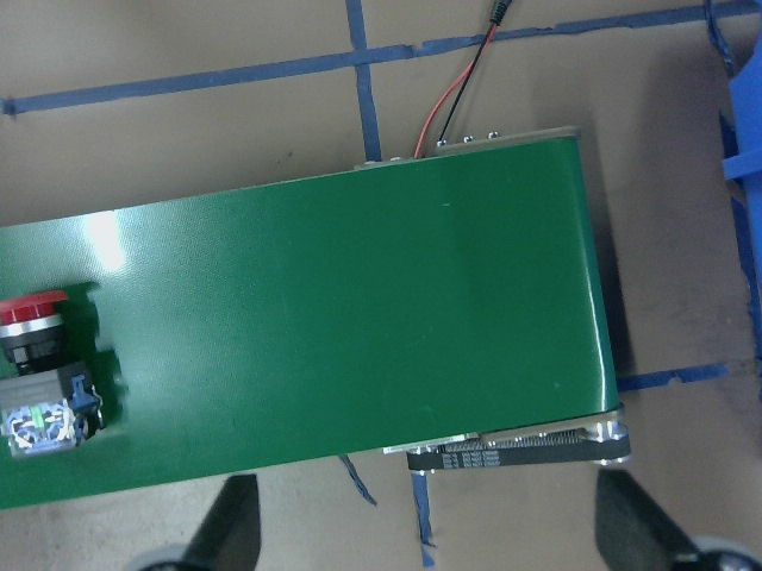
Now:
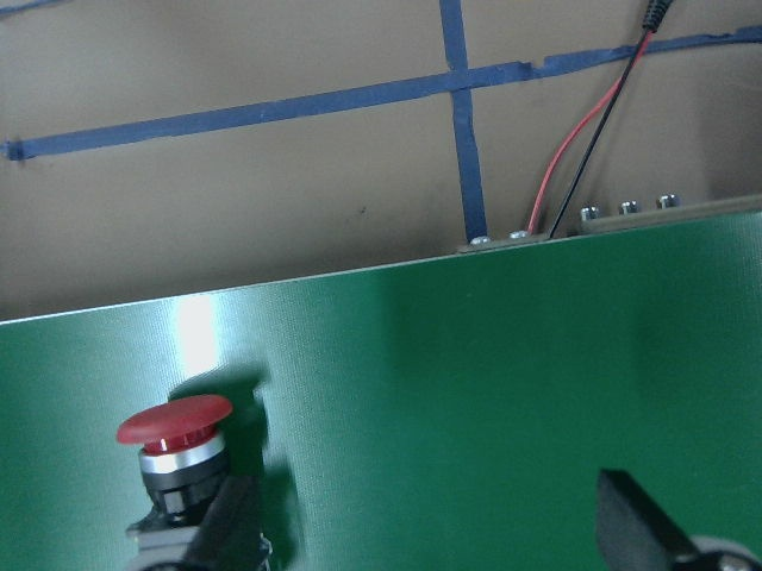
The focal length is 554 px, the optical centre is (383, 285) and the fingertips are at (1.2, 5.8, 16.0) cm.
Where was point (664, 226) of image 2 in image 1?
[488, 150]
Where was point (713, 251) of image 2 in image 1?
[521, 167]
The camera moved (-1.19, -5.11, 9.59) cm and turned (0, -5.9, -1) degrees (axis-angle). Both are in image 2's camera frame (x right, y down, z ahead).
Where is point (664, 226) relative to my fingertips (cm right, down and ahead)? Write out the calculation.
Same point in image 1: (488, 150)
Lens distortion: small
Corrected for the turn = (488, 150) rotated by (0, 5.9, 1) degrees = (551, 149)
Shift in x = 551 - 664 = -113 px
Pixels from centre = 551 - 383 = 168 px
Depth = (focal length * move right - pixels from centre * move ahead) / shift = (554 * (-1.19) - 168 * 9.59) / (-113) = (-659.26 - 1611.12) / (-113) = -2270.38 / (-113) = 20.1 cm
Right of the camera = (x - centre x) * depth / focal length = (664 - 383) * 20.1 / 554 = 10.2 cm
Down from the camera = (y - centre y) * depth / focal length = (226 - 285) * 20.1 / 554 = -2.1 cm
Offset = (right, down, depth) - fingertips = (10.2, -2.1, 20.1) - (1.2, 5.8, 16.0) = (9.0, -7.9, 4.1) cm
If I closed now, would that point be between the fingertips? no
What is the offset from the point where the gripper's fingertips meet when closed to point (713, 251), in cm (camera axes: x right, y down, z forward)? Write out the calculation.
Same point in image 1: (521, 167)
Lens distortion: small
Corrected for the turn = (521, 167) rotated by (0, 5.9, 1) degrees = (586, 166)
Shift in x = 586 - 713 = -127 px
Pixels from centre = 586 - 383 = 203 px
Depth = (focal length * move right - pixels from centre * move ahead) / shift = (554 * (-1.19) - 203 * 9.59) / (-127) = (-659.26 - 1946.77) / (-127) = -2606.03 / (-127) = 20.5 cm
Right of the camera = (x - centre x) * depth / focal length = (713 - 383) * 20.5 / 554 = 12.2 cm
Down from the camera = (y - centre y) * depth / focal length = (251 - 285) * 20.5 / 554 = -1.3 cm
Offset = (right, down, depth) - fingertips = (12.2, -1.3, 20.5) - (1.2, 5.8, 16.0) = (11.0, -7.1, 4.5) cm
If I closed now, would that point be between the fingertips? no
